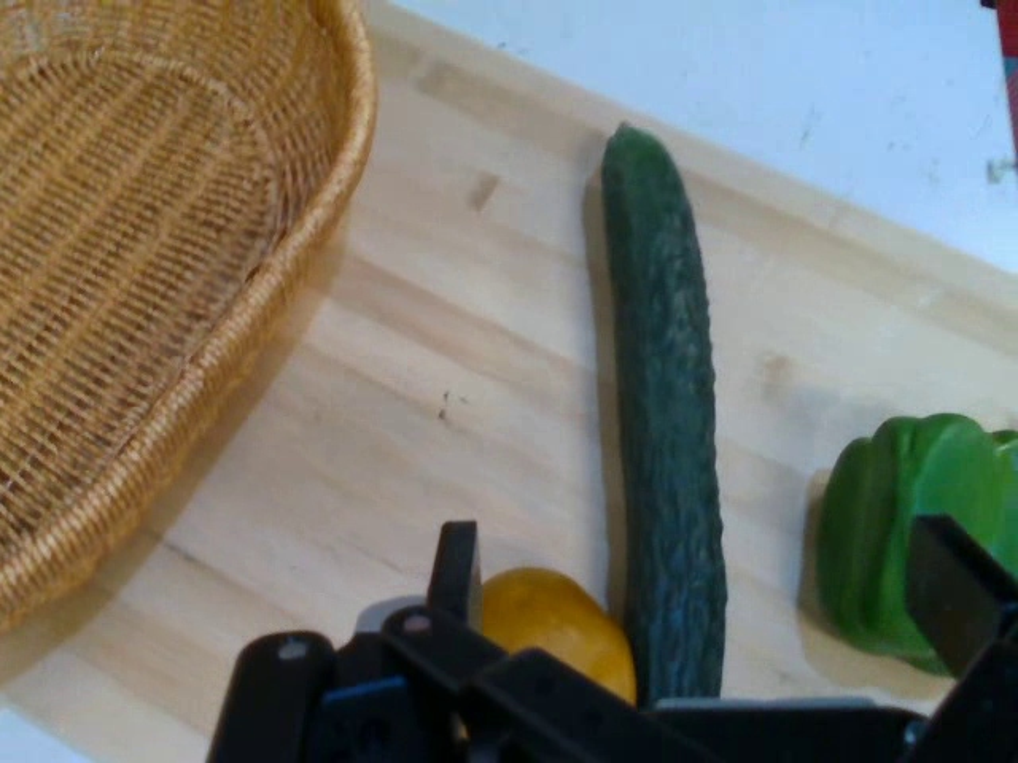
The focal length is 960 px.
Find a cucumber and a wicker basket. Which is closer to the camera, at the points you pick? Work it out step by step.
Cucumber: pixel (676, 587), depth ≈ 33.0 cm
Wicker basket: pixel (185, 142), depth ≈ 43.5 cm
Compare the depths: 33.0 < 43.5
Closer: cucumber
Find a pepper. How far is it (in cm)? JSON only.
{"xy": [939, 464], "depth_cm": 31.8}
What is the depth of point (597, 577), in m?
0.356
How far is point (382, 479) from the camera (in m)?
0.371
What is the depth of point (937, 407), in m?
0.401
